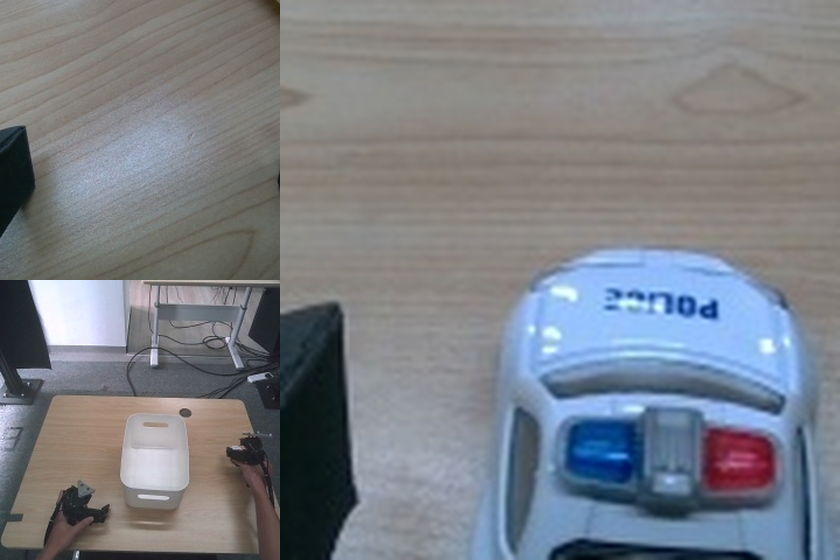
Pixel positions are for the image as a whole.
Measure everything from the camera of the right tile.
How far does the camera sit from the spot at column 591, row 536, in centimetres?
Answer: 8.9 cm
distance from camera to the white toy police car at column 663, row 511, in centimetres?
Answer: 8.9 cm
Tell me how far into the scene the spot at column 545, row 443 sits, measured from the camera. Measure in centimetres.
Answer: 9.3 cm
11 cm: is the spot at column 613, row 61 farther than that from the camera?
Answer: yes
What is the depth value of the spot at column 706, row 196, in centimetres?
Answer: 14.9 cm
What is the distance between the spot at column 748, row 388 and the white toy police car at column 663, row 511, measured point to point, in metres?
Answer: 0.024 m
